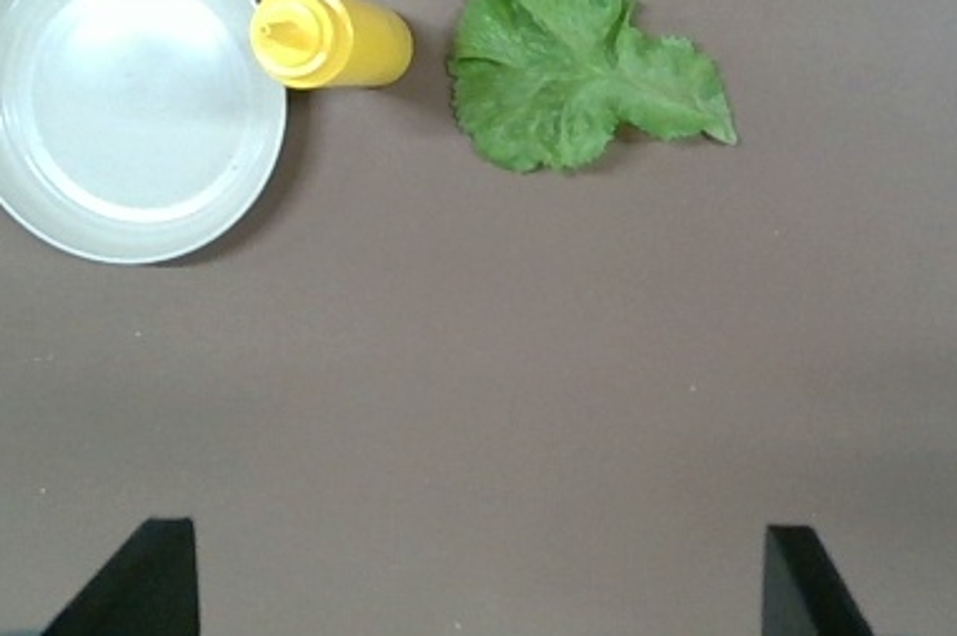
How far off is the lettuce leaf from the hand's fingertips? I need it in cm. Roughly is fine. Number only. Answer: 42
